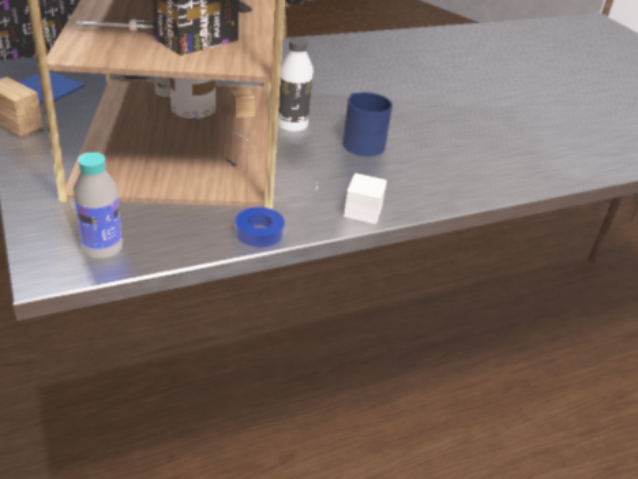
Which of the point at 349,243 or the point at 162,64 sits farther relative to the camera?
the point at 349,243

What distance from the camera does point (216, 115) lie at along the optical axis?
1200 millimetres

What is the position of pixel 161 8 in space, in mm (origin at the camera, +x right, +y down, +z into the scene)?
(-203, -297, 905)

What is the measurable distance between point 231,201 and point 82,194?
0.749ft

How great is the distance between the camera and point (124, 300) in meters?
2.165

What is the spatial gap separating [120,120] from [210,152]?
0.175 metres

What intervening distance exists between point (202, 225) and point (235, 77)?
0.209 m

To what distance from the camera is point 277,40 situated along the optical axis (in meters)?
0.855

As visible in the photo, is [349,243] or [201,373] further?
[201,373]

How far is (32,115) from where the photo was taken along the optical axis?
43.50 inches

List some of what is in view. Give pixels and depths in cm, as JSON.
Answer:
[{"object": "mug", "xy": [367, 126], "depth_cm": 111.7}, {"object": "screwdriver", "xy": [131, 25], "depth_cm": 95.2}, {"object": "block", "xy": [243, 103], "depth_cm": 118.9}]

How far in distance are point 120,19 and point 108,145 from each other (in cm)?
19.7

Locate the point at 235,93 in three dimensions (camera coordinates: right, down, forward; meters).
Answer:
(-0.143, -0.249, 1.198)

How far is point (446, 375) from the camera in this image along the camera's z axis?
6.691ft

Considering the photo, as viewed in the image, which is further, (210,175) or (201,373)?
(201,373)

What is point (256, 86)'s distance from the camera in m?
1.301

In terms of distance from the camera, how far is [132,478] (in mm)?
1691

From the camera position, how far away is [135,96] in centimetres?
122.9
